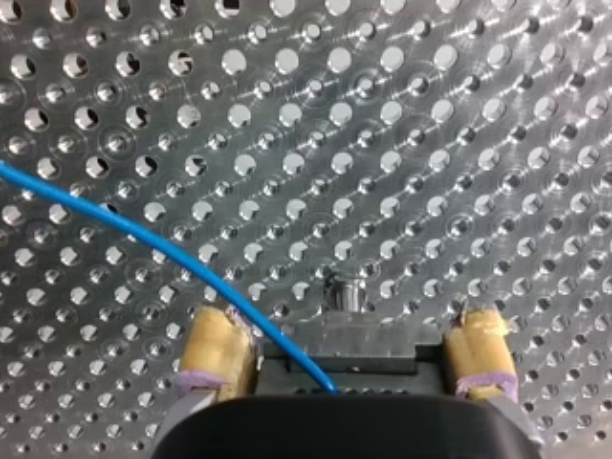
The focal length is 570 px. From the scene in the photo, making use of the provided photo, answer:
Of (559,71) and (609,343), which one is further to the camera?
(609,343)

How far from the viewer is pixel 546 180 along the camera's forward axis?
23.4 cm

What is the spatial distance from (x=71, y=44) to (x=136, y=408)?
17.2 cm

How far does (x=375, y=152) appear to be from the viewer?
233mm

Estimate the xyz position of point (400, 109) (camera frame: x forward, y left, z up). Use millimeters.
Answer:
(225, -37, 47)

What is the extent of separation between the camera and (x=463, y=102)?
223 mm

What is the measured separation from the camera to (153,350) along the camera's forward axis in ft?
0.912

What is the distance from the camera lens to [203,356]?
123mm

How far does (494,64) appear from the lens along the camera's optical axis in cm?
21.7

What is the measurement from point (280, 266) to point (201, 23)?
0.103 m

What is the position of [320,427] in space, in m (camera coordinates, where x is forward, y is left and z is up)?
(0.083, -0.002, -0.029)

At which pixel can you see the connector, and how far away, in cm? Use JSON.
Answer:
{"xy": [347, 295], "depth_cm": 24.7}

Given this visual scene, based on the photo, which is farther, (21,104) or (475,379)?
(21,104)

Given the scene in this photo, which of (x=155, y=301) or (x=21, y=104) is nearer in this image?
(x=21, y=104)

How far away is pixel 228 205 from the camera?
0.805 ft

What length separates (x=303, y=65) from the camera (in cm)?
22.1

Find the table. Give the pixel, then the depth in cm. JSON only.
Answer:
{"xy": [509, 144], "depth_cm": 22.8}

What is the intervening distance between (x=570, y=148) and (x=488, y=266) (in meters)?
0.060

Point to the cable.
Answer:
[127, 224]

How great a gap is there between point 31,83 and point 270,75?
0.091m
